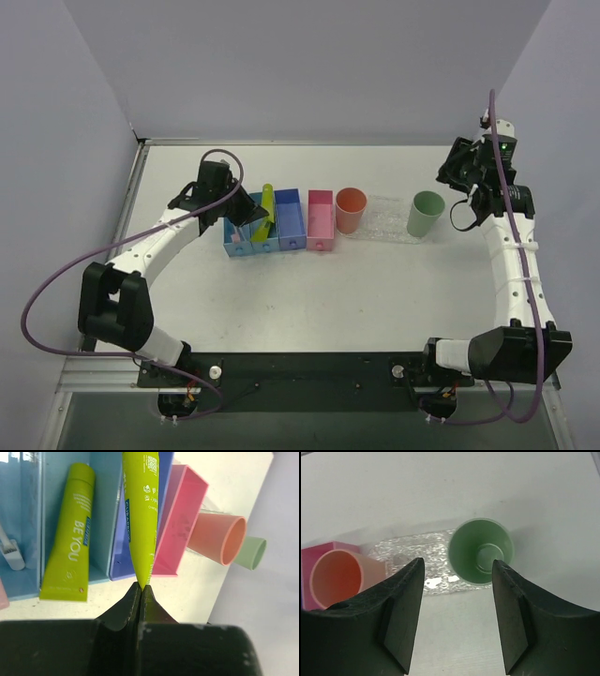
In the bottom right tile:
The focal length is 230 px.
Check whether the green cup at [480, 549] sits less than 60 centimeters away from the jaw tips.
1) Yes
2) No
1
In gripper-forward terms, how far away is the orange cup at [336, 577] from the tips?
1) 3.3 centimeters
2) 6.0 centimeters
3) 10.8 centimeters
3
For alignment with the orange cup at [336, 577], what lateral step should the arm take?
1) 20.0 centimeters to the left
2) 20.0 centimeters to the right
1
